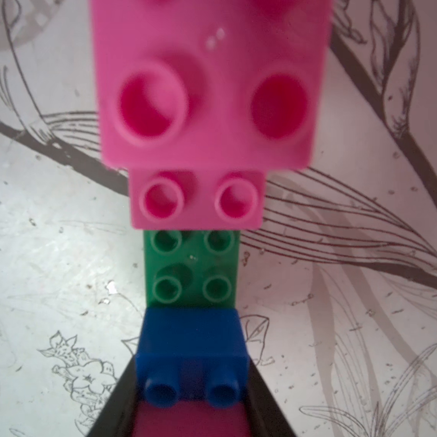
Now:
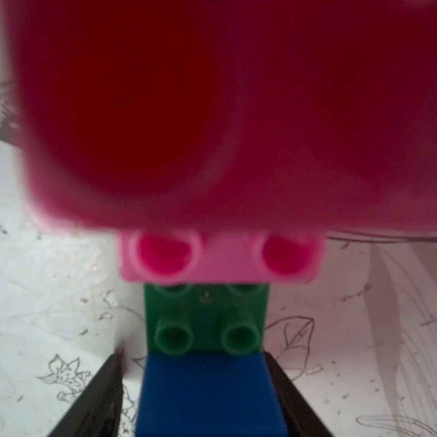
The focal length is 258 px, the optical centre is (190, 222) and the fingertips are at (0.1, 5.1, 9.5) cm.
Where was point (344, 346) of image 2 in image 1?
[291, 343]
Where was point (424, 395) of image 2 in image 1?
[352, 390]
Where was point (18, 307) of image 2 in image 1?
[33, 287]
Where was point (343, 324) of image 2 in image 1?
[291, 325]
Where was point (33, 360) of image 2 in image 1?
[37, 334]
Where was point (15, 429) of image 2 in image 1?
[9, 397]
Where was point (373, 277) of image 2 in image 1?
[314, 288]
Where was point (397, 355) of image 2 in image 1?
[332, 354]
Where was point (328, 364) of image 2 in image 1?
[278, 357]
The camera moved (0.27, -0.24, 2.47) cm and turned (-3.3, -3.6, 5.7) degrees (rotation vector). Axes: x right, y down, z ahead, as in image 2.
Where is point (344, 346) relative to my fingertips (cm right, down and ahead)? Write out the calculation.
Match in image 1: (291, 343)
Lens distortion: small
Without the rotation = (291, 343) rotated by (3.3, 3.6, -5.7) degrees = (318, 317)
Disparity in y = 317 - 346 = -29 px
Pixels from centre = 317 - 222 = 95 px
Depth = (focal length · move down - pixels from centre · move ahead) / disparity = (258 · (-0.24) - 95 · 2.47) / (-29) = (-61.92 - 234.65) / (-29) = -296.57 / (-29) = 10.2 cm
Right of the camera ≈ 6.1 cm
Down from the camera ≈ 4.6 cm
Offset = (right, down, depth) - fingertips = (6.1, 4.6, 10.2) - (0.1, 5.1, 9.5) = (6.0, -0.5, 0.7) cm
Between the fingers? no
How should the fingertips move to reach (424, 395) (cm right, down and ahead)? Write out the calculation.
Match in image 1: (352, 390)
Lens distortion: small
Without the rotation = (352, 390) rotated by (3.3, 3.6, -5.7) degrees = (385, 359)
Disparity in x = 385 - 424 = -39 px
Pixels from centre = 385 - 190 = 195 px
Depth = (focal length · move right - pixels from centre · move ahead) / disparity = (258 · 0.27 - 195 · 2.47) / (-39) = (69.66 - 481.65) / (-39) = -411.99 / (-39) = 10.6 cm
Right of the camera ≈ 9.7 cm
Down from the camera ≈ 6.6 cm
Offset = (right, down, depth) - fingertips = (9.7, 6.6, 10.6) - (0.1, 5.1, 9.5) = (9.6, 1.5, 1.1) cm
Between the fingers? no
